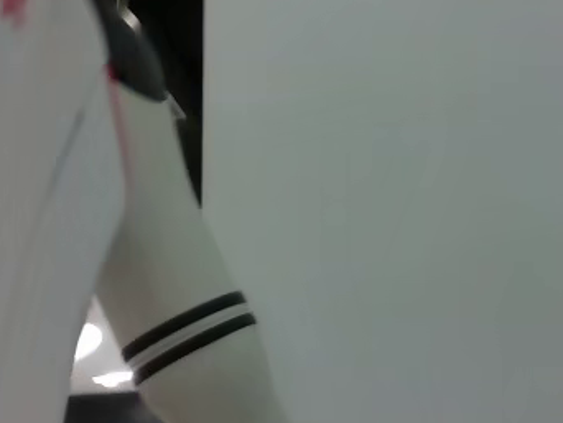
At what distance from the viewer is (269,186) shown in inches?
34.51

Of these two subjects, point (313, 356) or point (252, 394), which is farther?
point (313, 356)

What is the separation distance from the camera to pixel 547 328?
786mm

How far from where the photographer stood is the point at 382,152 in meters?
0.862

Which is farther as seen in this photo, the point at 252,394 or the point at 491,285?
the point at 491,285

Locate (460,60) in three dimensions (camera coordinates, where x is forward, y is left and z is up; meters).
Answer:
(0.872, -0.157, 0.134)

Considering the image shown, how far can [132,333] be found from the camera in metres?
0.496

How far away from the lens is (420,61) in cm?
88.0

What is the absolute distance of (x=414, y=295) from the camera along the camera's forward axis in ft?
2.684

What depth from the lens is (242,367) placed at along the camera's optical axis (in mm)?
493

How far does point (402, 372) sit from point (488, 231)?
0.138m

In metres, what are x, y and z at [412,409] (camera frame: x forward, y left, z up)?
(0.794, -0.105, -0.160)

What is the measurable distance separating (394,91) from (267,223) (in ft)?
0.530

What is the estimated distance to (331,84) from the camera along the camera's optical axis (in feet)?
2.928

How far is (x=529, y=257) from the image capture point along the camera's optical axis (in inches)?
31.68

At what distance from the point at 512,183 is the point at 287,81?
224 millimetres

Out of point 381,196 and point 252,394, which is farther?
point 381,196

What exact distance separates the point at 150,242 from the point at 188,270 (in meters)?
0.023

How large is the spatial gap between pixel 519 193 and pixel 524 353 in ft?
0.442

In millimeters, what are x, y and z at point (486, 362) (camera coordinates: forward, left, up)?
(790, -165, -122)

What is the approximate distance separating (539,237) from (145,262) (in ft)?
1.365
